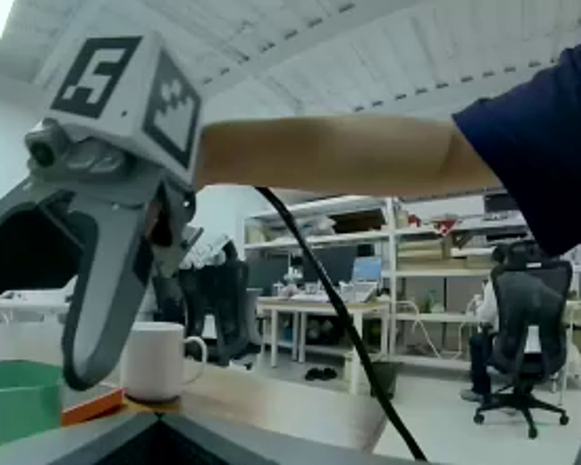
From the lens, the spot at <135, 200> is about 149 mm away.
A straight line from the spot at <11, 47> to the white mug at pixel <156, 360> would be 3262 mm long.
Along the depth axis, the spot at <188, 318> lies beyond the white mug at pixel <156, 360> by 1792 mm.
Between the spot at <188, 318> and the spot at <135, 200>, the distance is 2170 mm.
